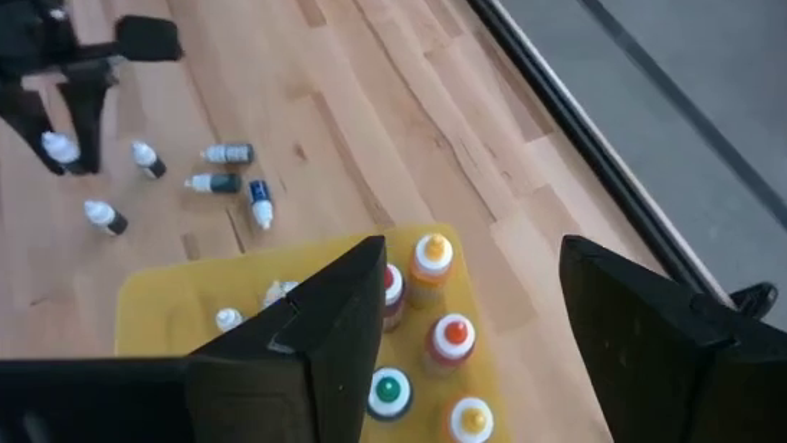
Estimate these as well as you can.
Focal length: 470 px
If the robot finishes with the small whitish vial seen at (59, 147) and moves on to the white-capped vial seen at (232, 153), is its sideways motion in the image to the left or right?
right
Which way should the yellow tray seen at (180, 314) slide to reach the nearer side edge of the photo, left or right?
left
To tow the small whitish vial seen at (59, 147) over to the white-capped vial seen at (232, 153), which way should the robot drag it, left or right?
right
